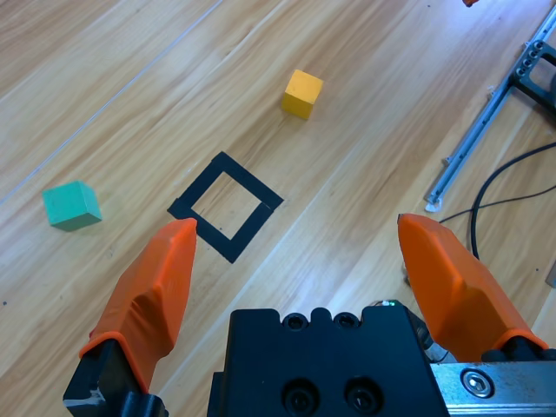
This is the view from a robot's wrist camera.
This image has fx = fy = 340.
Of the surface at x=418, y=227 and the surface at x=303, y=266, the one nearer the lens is the surface at x=418, y=227.
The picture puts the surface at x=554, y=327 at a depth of 16.8 inches.
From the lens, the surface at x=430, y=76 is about 19.7 inches away.
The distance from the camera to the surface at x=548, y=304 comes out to 17.0 inches.
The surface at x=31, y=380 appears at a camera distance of 14.1 inches.
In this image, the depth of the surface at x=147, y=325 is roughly 3.7 inches.
